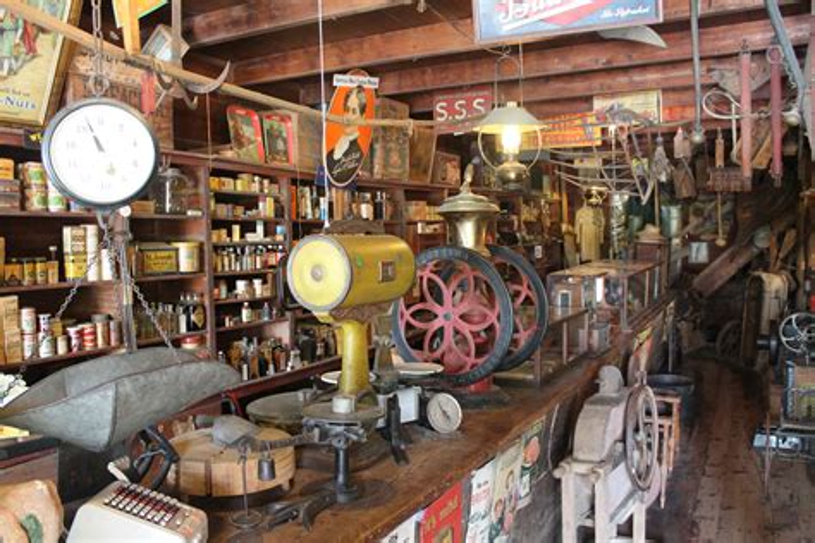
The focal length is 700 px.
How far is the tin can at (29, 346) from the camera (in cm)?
364.8
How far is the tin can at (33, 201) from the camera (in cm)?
364.8
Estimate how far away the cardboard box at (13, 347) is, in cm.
355.7
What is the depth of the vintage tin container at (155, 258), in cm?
431.6
